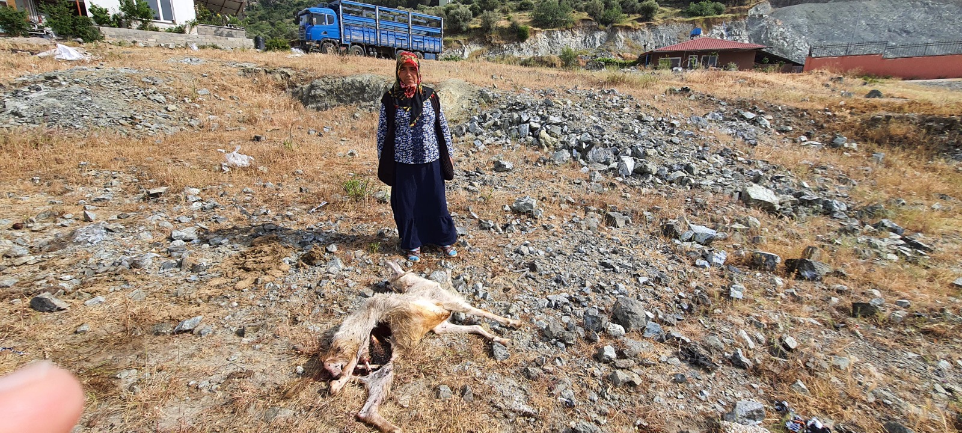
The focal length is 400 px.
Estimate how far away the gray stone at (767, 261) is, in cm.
338.3
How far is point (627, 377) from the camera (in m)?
2.150
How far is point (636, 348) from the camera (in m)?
2.389
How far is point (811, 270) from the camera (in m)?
3.254
